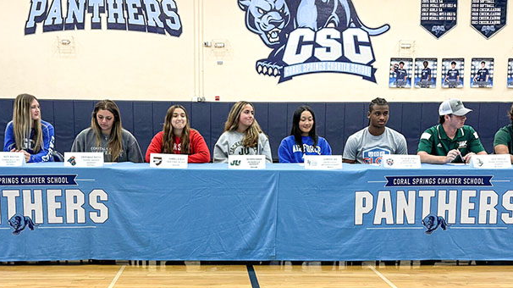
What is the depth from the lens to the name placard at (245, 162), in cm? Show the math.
Opposite edges: (227, 161), (267, 162)
Actual size across the view ~ 28.4 cm
Apparent size = sqrt((267 - 227)**2 + (162 - 161)**2) = 40 px
Focal length ~ 450 px
Distance = focal length * actual size / apparent size = 450 * 28.4 / 40 = 319.5 cm
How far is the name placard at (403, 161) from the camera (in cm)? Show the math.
Opposite edges: (381, 161), (420, 161)
Actual size across the view ~ 28.1 cm
Apparent size = 420 - 381 = 39 px
Distance = focal length * actual size / apparent size = 450 * 28.1 / 39 = 324.2 cm
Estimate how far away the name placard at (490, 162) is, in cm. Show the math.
Opposite edges: (469, 161), (510, 161)
Actual size across the view ~ 28.9 cm
Apparent size = 510 - 469 = 41 px
Distance = focal length * actual size / apparent size = 450 * 28.9 / 41 = 317.2 cm
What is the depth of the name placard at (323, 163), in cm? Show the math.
Opposite edges: (303, 162), (342, 162)
Actual size across the view ~ 27.6 cm
Apparent size = 342 - 303 = 39 px
Distance = focal length * actual size / apparent size = 450 * 27.6 / 39 = 318.5 cm
